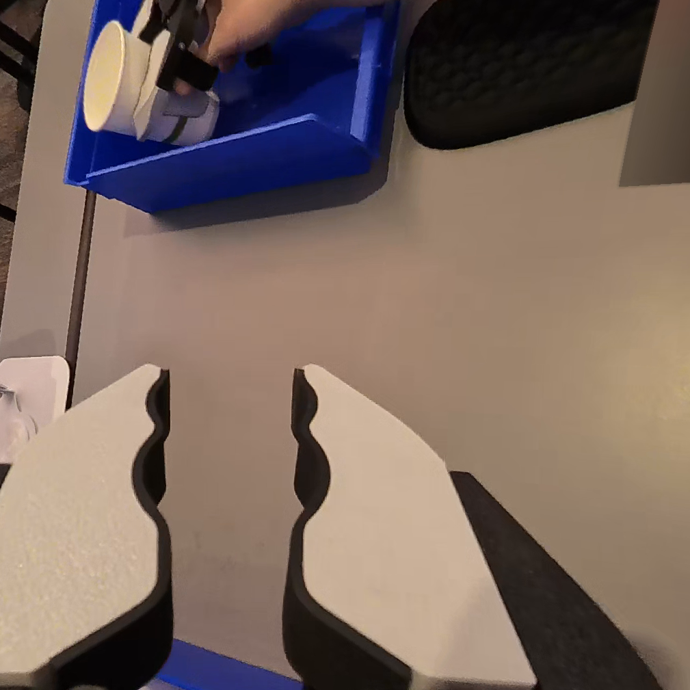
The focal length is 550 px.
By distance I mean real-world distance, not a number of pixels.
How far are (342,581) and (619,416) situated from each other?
0.34 meters

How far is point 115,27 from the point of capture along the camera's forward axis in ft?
1.58

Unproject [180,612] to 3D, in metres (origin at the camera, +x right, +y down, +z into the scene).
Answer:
(-0.149, 0.244, 0.461)

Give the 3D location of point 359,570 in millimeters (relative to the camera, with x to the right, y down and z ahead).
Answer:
(2, 31, 75)

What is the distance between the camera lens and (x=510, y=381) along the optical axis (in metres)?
0.40

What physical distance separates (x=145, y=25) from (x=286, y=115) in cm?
14.7

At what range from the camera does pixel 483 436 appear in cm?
39.6

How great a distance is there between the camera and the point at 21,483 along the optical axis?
79 millimetres

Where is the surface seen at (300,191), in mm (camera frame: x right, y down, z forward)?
(-45, -136, 516)

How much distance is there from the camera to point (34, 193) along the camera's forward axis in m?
0.72

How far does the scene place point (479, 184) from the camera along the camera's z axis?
445mm

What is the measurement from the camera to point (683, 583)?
33.4 centimetres

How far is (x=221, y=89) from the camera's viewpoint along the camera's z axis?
589 millimetres

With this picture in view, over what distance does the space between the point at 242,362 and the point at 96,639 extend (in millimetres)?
447

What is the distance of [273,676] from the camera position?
40.1 centimetres
